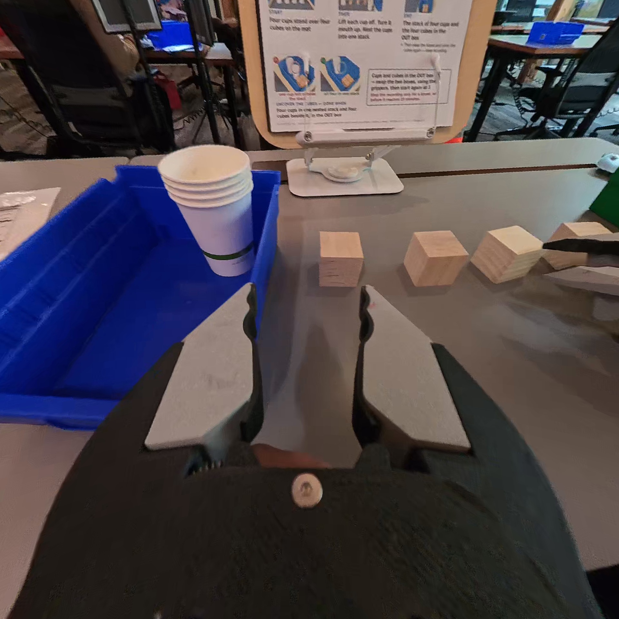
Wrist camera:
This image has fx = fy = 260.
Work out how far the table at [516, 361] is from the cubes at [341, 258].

Around 22.0 centimetres

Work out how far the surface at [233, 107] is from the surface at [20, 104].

Around 317.0 centimetres

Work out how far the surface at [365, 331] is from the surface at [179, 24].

Around 256.3 centimetres

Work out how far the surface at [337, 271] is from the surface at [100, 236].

Around 28.3 centimetres

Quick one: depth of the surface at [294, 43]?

Around 33.7 centimetres

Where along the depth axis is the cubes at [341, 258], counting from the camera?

Around 30.9 centimetres

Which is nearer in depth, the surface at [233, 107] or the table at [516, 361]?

The table at [516, 361]

